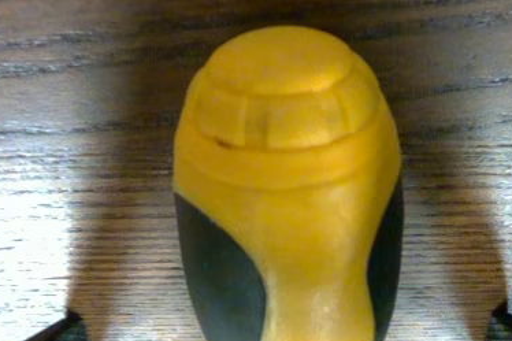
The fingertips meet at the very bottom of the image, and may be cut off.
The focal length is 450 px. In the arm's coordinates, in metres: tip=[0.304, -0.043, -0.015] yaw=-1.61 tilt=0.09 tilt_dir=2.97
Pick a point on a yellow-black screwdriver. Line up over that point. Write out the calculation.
Yellow-black screwdriver: pixel (286, 155)
Going straight down, the gripper lands at: (286, 339)
Error right in the image ≈ 0.001 m
Error up in the image ≈ 0.055 m
Image right, in the arm's axes = (cos(yaw), sin(yaw)) = (cos(-1.61), sin(-1.61)) = (-0.039, -0.999)
Image up, in the arm's axes = (-sin(yaw), cos(yaw)) = (0.999, -0.039)
Move = error right * image right + error up * image up = 0.001 * (-0.039, -0.999) + 0.055 * (0.999, -0.039) = (0.055, -0.003) m
New position = tip + move = (0.304, -0.043) + (0.055, -0.003) = (0.359, -0.046) m
Length of the move = sqrt(0.055^2 + (-0.003)^2) = 0.055 m
Lined up before moving (within 0.02 m)? 0.055 >= 0.02, so no
